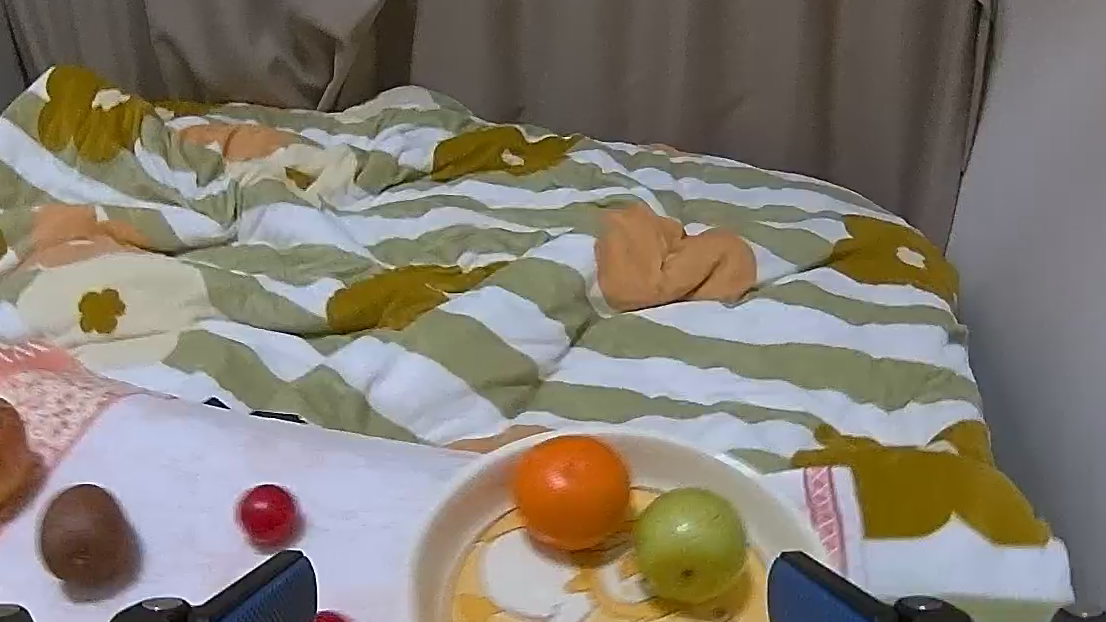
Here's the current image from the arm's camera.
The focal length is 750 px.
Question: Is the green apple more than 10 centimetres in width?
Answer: No

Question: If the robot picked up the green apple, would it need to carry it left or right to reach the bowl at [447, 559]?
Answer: Left

